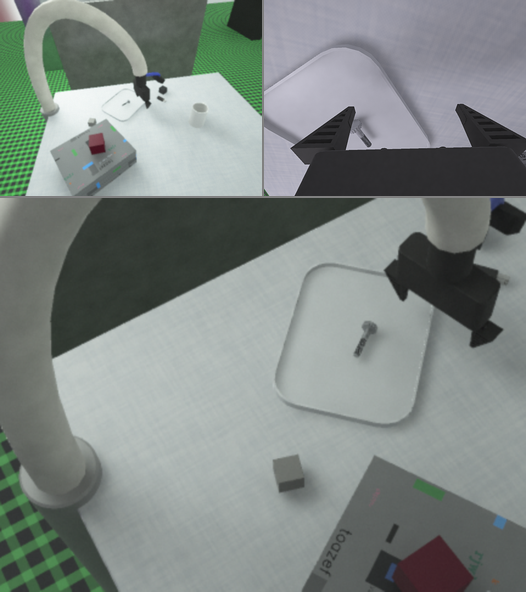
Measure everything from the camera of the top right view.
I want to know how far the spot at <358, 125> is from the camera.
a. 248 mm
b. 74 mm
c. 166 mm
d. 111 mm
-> c
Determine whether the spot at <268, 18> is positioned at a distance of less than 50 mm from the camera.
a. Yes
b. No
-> b
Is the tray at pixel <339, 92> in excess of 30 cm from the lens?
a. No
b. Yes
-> a
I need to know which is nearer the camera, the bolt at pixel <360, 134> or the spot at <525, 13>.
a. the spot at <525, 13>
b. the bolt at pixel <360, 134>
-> a
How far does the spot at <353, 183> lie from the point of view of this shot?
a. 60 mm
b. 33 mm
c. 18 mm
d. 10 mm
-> a
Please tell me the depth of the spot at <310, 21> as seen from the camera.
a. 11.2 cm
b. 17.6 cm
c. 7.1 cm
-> a
